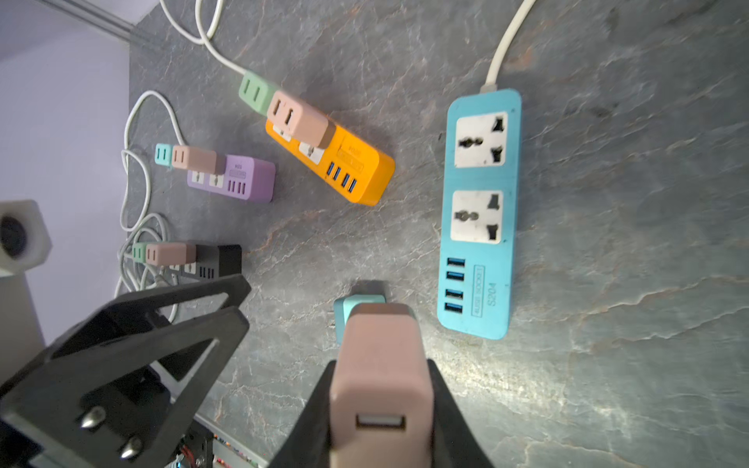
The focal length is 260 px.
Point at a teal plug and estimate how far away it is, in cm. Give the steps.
Position in the image: (258, 90)
Opposite edges: (249, 105), (264, 79)
Size in pixels = sqrt((264 - 249)**2 + (105 - 79)**2) = 30 px
Real size ~ 2.6 cm
Depth = focal length * real size / size in pixels = 260 * 2.6 / 30 = 22.5 cm
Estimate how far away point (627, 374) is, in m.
0.167
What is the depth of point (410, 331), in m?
0.083
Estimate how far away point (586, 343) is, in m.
0.177
